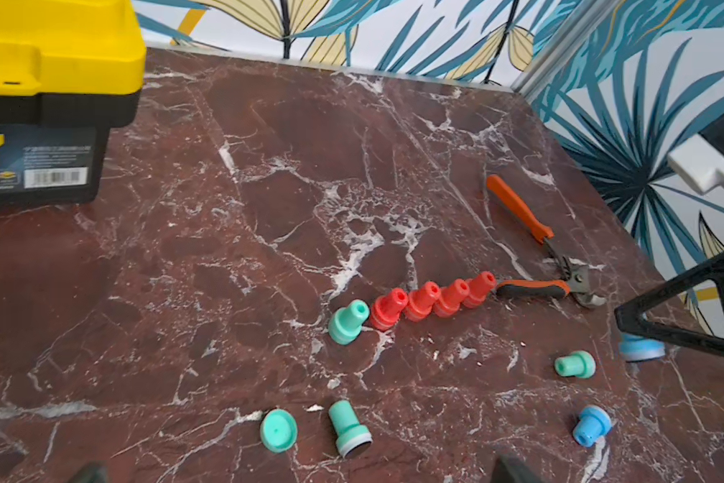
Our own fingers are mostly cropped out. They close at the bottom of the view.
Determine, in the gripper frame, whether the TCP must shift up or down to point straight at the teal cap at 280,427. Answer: down
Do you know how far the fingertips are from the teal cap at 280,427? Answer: 11.1 inches
